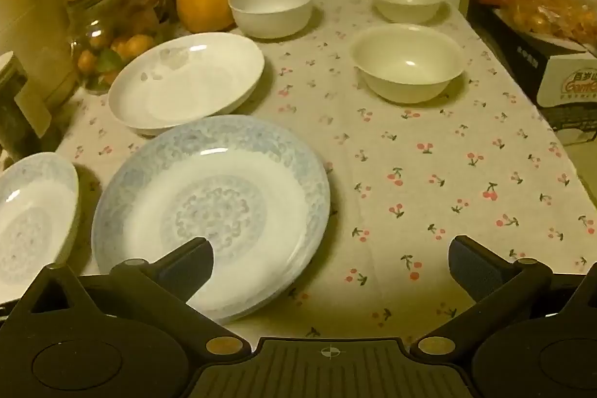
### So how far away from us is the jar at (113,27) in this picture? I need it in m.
0.376 m

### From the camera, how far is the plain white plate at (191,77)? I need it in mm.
388 mm

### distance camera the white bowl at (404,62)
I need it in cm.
37.9 cm

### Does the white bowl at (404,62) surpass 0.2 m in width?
No

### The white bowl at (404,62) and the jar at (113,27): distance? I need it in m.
0.358 m

